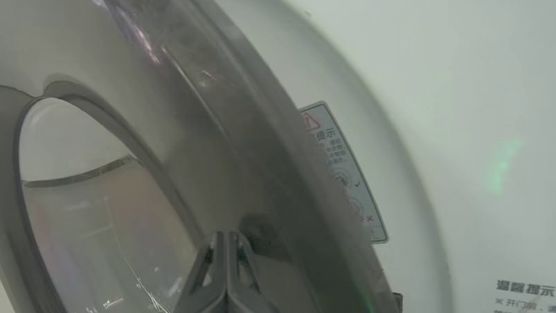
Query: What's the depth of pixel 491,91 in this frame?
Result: 13.0 cm
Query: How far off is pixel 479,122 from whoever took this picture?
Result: 13.3 cm
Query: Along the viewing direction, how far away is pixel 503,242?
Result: 13.8 cm
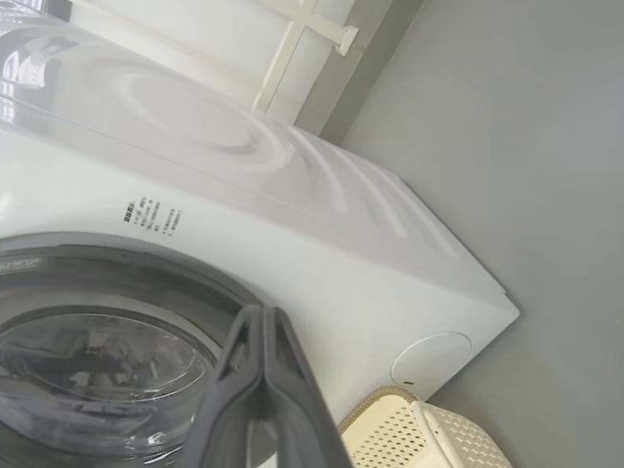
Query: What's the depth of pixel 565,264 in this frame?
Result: 50.4 cm
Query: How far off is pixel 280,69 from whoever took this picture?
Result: 101.0 cm
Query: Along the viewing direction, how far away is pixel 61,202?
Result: 30.0 cm
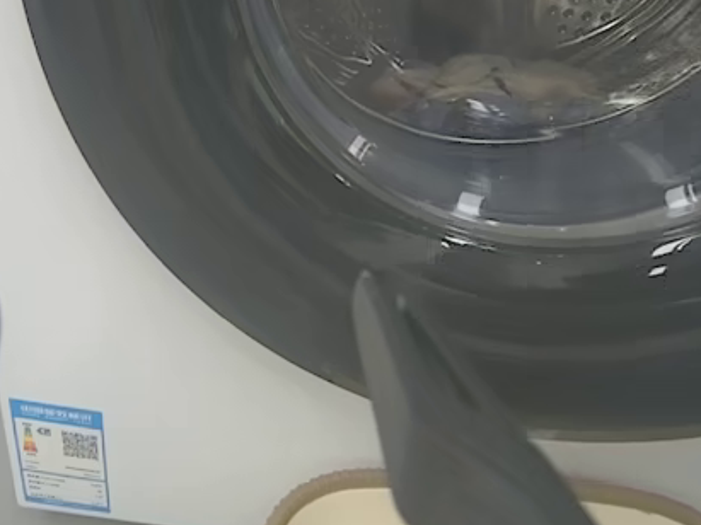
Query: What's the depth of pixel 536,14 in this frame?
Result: 41.7 cm
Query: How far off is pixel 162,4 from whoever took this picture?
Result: 36.2 cm
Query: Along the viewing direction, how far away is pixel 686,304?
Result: 42.8 cm
